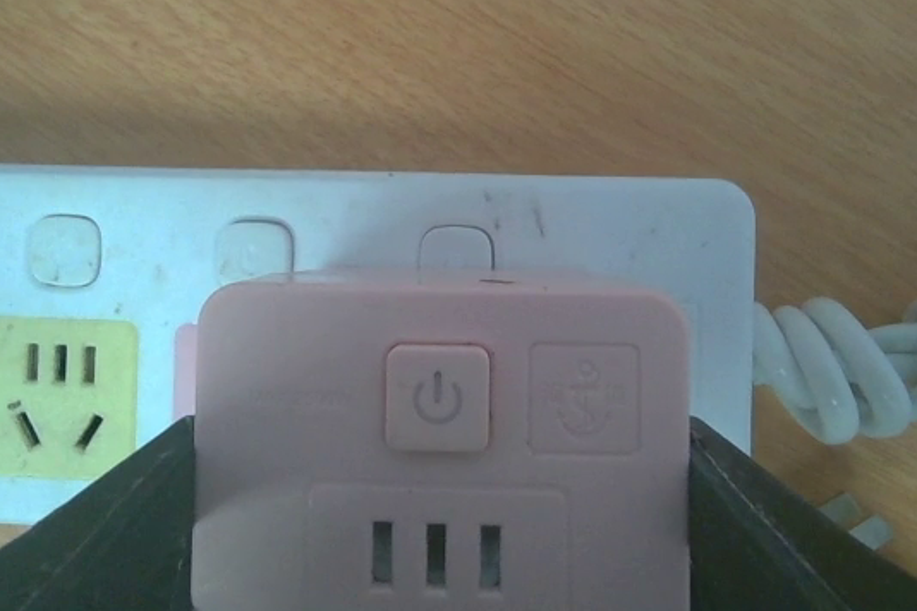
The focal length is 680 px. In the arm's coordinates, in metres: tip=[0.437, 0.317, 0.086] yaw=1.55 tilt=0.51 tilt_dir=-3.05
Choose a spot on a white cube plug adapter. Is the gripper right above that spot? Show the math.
White cube plug adapter: at (433, 450)
Going straight down, the gripper lands at: (439, 454)
Error right in the image ≈ 0.001 m
Error up in the image ≈ 0.005 m
Image right, in the arm's axes = (cos(yaw), sin(yaw)) = (cos(1.55), sin(1.55)) = (0.021, 1.000)
Image up, in the arm's axes = (-sin(yaw), cos(yaw)) = (-1.000, 0.021)
Move = error right × image right + error up × image up = 0.001 × (0.021, 1.000) + 0.005 × (-1.000, 0.021) = (-0.005, 0.001) m
Goal = tip + move = (0.437, 0.317) + (-0.005, 0.001) = (0.432, 0.318) m
Length of the move = √((-0.005)² + 0.001²) = 0.005 m
Lined up (within 0.02 m)? 0.005 < 0.02, so yes
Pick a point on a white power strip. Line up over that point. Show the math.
White power strip: at (67, 275)
Going straight down, the gripper lands at: (439, 454)
Error right in the image ≈ -0.082 m
Error up in the image ≈ 0.023 m
Image right, in the arm's axes = (cos(yaw), sin(yaw)) = (cos(1.55), sin(1.55)) = (0.021, 1.000)
Image up, in the arm's axes = (-sin(yaw), cos(yaw)) = (-1.000, 0.021)
Move = error right × image right + error up × image up = -0.082 × (0.021, 1.000) + 0.023 × (-1.000, 0.021) = (-0.025, -0.082) m
Goal = tip + move = (0.437, 0.317) + (-0.025, -0.082) = (0.412, 0.235) m
Length of the move = √((-0.025)² + (-0.082)²) = 0.086 m
Lined up before the move (within 0.02 m)? 0.086 ≥ 0.02, so no
